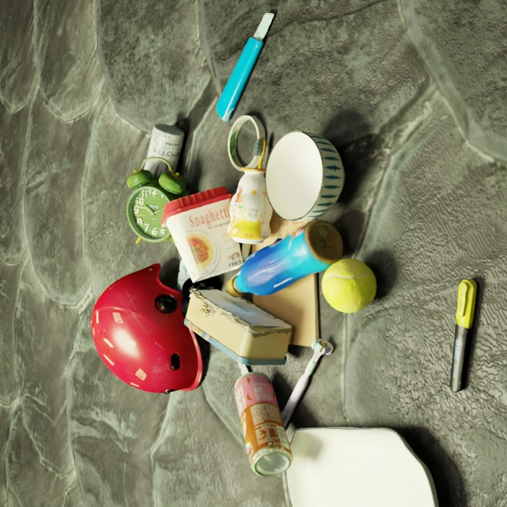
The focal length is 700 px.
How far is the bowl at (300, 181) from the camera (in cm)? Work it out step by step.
Opposite edges: (302, 132), (302, 221)
Actual size ≈ 11.7 cm
Size in the image = 221 − 132 = 89 px
Distance = focal length × actual size ÷ size in the image = 700 × 11.7 ÷ 89 = 92.0 cm
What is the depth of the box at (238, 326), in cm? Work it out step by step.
Opposite edges: (188, 301), (286, 356)
Actual size ≈ 16.3 cm
Size in the image = √((286 − 188)² + (356 − 301)²) = 112 px
Distance = focal length × actual size ÷ size in the image = 700 × 16.3 ÷ 112 = 101.9 cm
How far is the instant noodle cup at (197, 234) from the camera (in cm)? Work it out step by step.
Opposite edges: (190, 194), (215, 276)
Actual size ≈ 13.4 cm
Size in the image = √((215 − 190)² + (276 − 194)²) = 86 px
Distance = focal length × actual size ÷ size in the image = 700 × 13.4 ÷ 86 = 109.1 cm
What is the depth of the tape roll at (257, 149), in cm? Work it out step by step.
Opposite edges: (247, 114), (247, 170)
Actual size ≈ 8.7 cm
Size in the image = 170 − 114 = 56 px
Distance = focal length × actual size ÷ size in the image = 700 × 8.7 ÷ 56 = 108.7 cm
